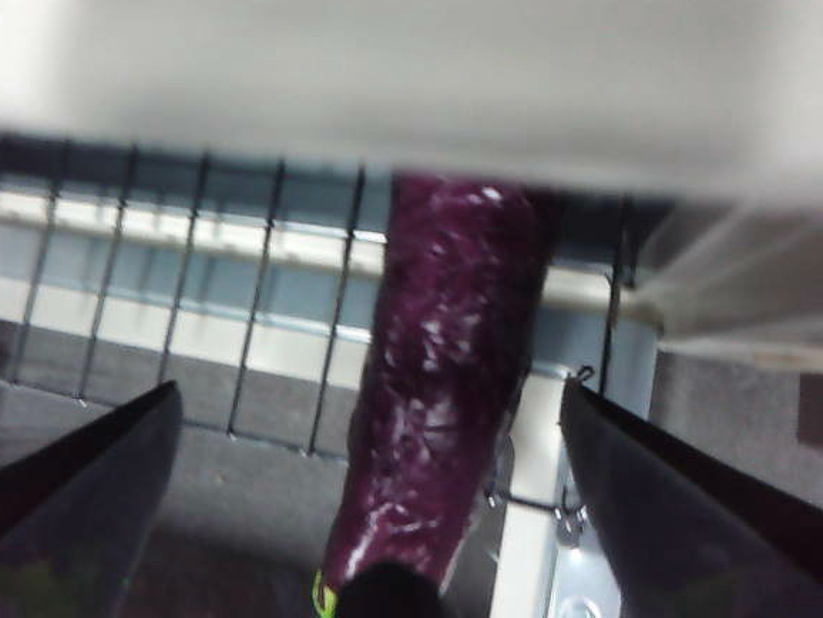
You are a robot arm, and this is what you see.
the eggplant span across: 0.03m
the eggplant longest dimension: 0.08m
